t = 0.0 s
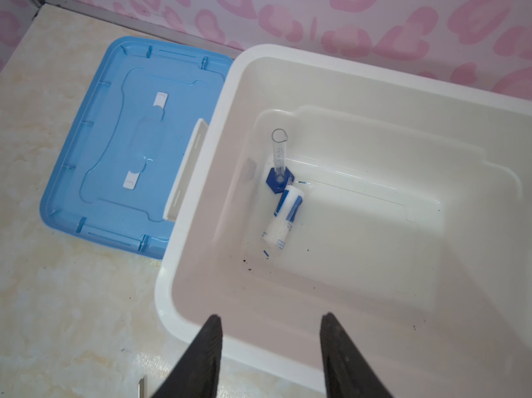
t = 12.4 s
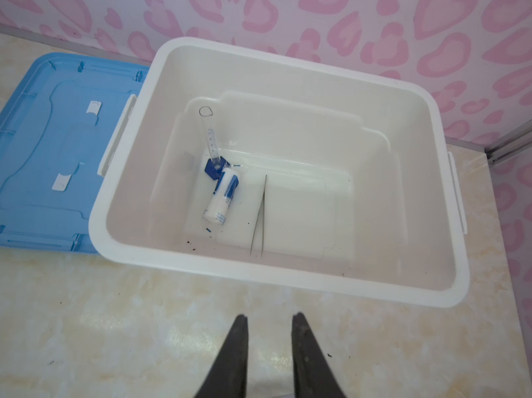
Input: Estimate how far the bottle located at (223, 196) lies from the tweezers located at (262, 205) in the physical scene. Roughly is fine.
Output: Approximately 0.07 m
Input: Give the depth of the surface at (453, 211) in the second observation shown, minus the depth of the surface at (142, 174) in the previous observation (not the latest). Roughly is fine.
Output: -0.15 m
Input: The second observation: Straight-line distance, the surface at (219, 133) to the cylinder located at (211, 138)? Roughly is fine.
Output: Approximately 0.04 m
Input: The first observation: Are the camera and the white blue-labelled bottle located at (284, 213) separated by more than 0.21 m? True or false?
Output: True
